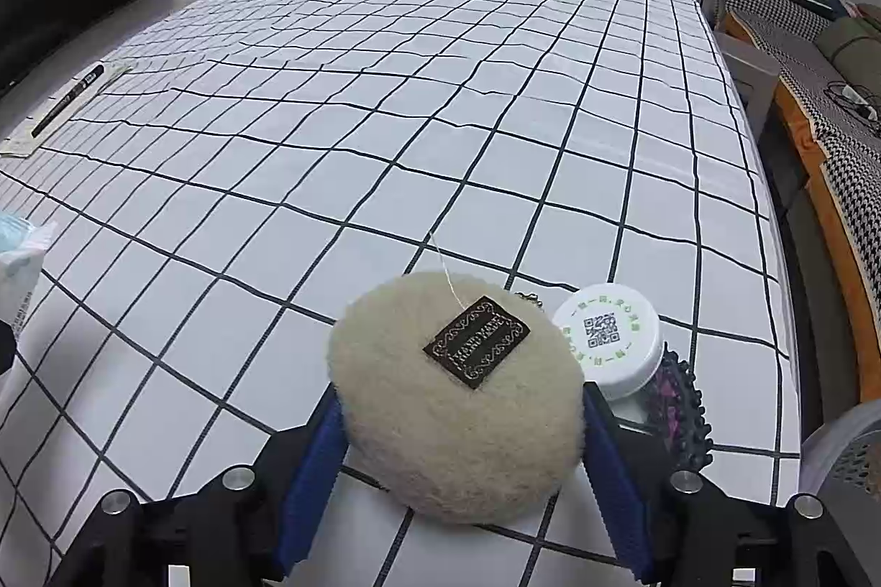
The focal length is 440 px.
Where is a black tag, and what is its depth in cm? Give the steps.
Pixel: (476, 342)
Endpoints: (454, 319), (500, 363)
Span in pixels = sqrt((500 - 454)^2 + (363 - 319)^2) = 64 px
Actual span: about 1.6 cm
Depth = focal length * actual span / span in pixels = 440 * 1.6 / 64 = 11.0 cm
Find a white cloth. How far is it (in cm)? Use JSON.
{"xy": [388, 125], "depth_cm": 24.3}
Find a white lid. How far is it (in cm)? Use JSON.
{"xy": [608, 337], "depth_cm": 13.5}
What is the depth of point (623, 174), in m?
0.217
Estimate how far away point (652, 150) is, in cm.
23.4
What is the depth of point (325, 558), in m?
0.110
